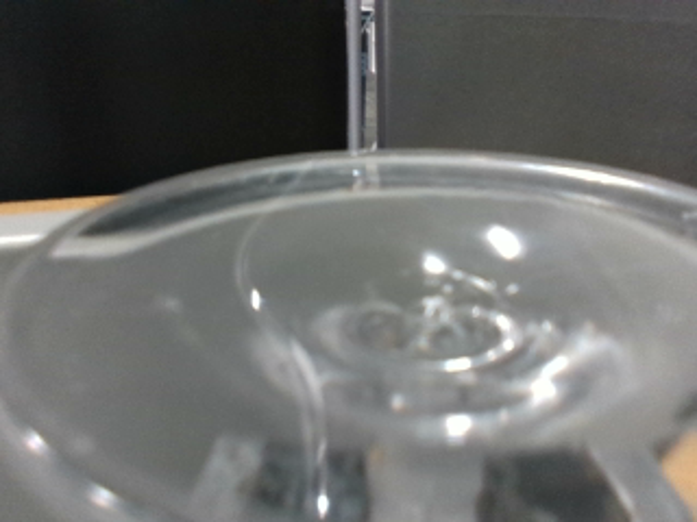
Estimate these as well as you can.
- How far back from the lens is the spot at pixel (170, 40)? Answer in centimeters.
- 67.3 centimeters
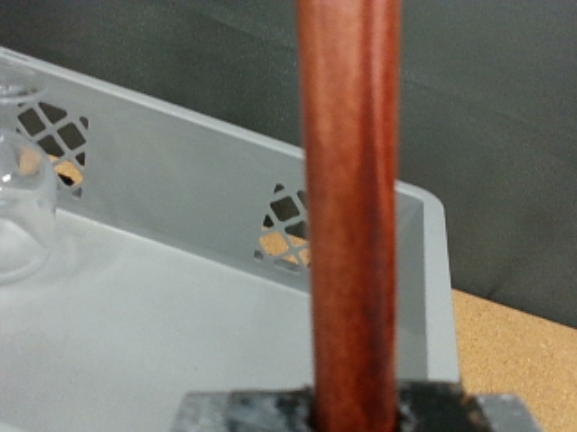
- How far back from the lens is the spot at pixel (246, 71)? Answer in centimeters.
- 54.0 centimeters
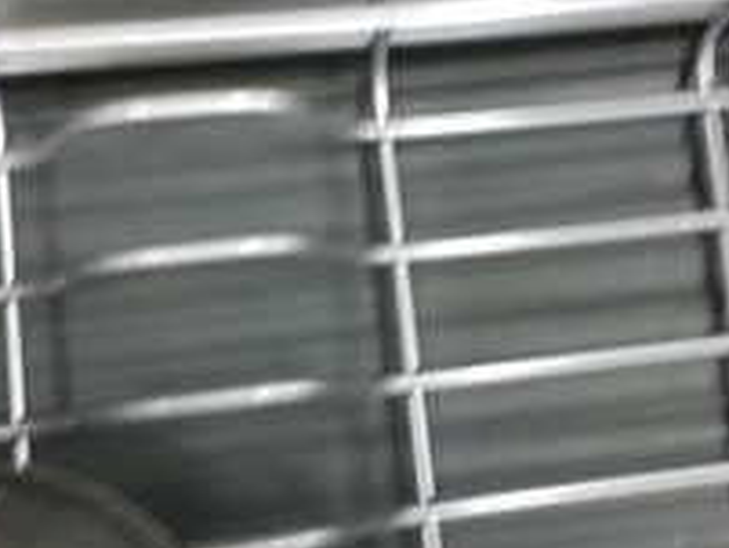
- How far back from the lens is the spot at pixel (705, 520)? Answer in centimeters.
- 28.1 centimeters
